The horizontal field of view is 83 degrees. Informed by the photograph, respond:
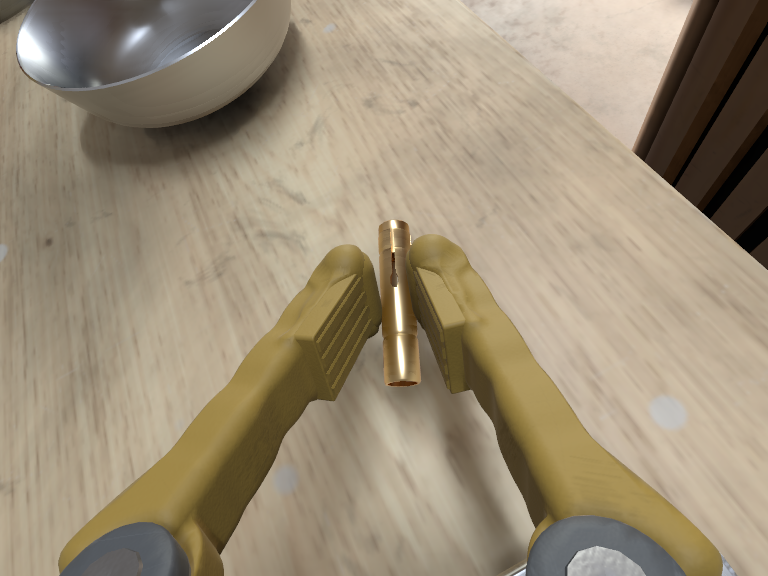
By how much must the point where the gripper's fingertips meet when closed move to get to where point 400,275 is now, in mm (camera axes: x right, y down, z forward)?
(2, -1, 0)

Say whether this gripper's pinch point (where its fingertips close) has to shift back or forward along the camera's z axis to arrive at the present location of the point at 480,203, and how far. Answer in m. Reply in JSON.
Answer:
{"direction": "forward", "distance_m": 0.053}

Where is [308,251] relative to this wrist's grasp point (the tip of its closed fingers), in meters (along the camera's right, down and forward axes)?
(-0.038, -0.014, 0.062)

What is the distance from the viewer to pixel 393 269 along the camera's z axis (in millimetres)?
147

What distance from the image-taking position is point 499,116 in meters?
0.207

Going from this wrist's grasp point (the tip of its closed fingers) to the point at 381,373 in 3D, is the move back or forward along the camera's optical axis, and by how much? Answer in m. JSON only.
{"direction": "forward", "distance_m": 0.031}

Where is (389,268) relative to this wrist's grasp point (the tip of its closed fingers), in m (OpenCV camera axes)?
(-0.002, -0.004, 0.002)

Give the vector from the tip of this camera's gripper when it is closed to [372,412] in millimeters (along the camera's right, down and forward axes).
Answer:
(-8, 49, 25)

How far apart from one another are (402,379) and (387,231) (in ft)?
0.160

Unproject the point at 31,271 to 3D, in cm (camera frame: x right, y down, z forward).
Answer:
(-18.7, -0.9, 23.0)

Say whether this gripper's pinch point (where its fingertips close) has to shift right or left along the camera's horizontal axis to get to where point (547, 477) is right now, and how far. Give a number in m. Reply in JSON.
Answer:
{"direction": "right", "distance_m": 0.021}

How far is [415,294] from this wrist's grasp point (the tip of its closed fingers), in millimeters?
12

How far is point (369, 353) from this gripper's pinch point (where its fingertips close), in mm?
46

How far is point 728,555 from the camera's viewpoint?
0.123 metres

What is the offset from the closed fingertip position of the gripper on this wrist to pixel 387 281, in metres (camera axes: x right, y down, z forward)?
(-0.002, 0.000, 0.001)

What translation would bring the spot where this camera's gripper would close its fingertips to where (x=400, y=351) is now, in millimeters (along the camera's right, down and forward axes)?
(1, 21, -9)

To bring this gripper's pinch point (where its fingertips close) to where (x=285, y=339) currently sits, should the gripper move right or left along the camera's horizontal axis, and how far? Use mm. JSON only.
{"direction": "left", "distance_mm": 26}

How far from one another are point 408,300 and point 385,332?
0.48 inches

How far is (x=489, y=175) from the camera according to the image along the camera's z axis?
194 mm
